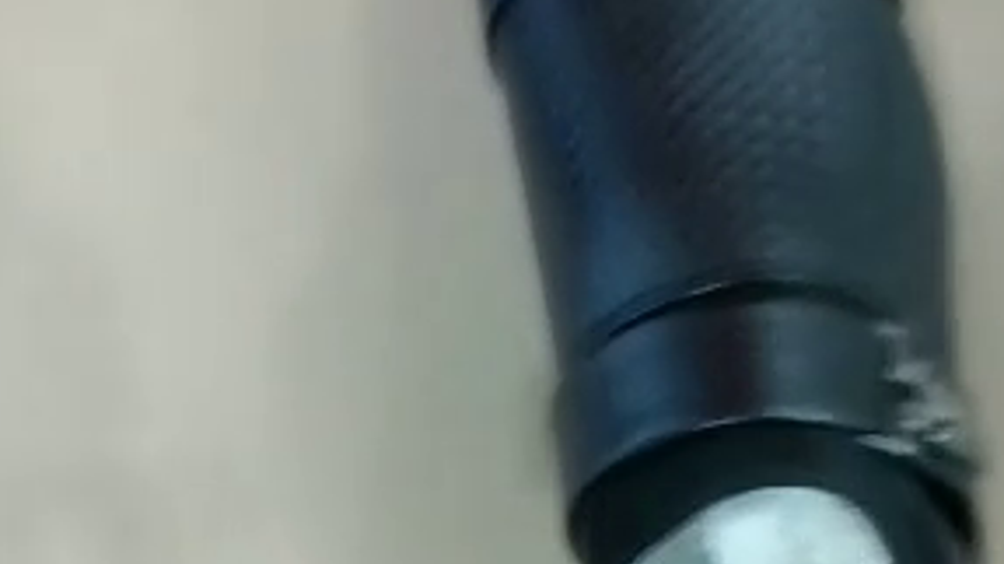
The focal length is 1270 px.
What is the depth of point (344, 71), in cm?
29.4
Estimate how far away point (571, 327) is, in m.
0.23
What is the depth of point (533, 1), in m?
0.24
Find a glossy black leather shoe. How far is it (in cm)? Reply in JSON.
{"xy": [729, 148], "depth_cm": 22.0}
